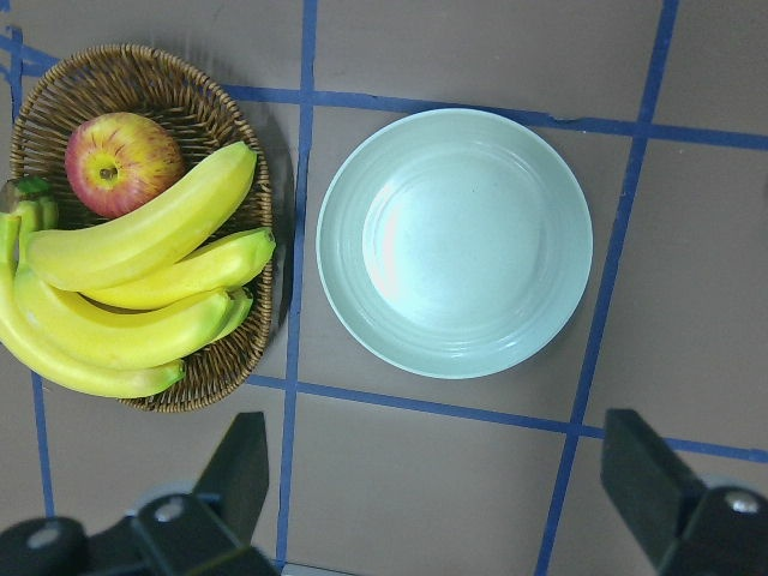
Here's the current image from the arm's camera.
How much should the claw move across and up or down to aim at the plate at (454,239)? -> 1.1 inches right, 0.7 inches up
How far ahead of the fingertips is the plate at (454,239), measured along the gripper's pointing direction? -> roughly 10.5 inches
